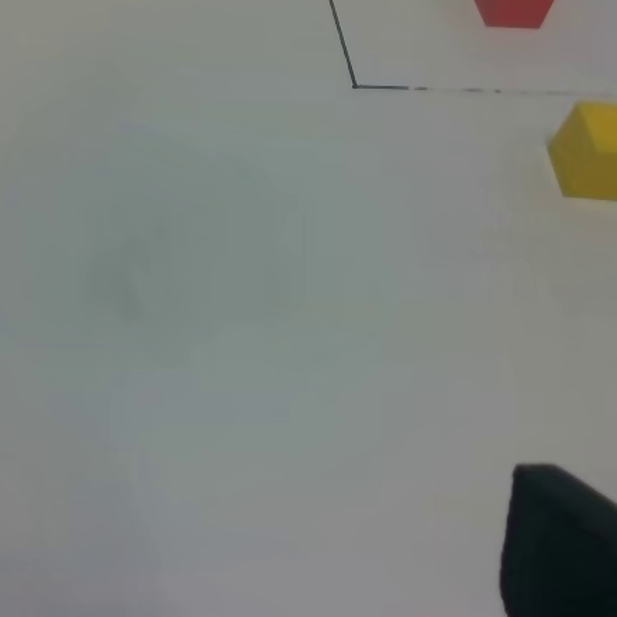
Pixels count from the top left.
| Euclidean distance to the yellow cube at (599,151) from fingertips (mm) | 425 |
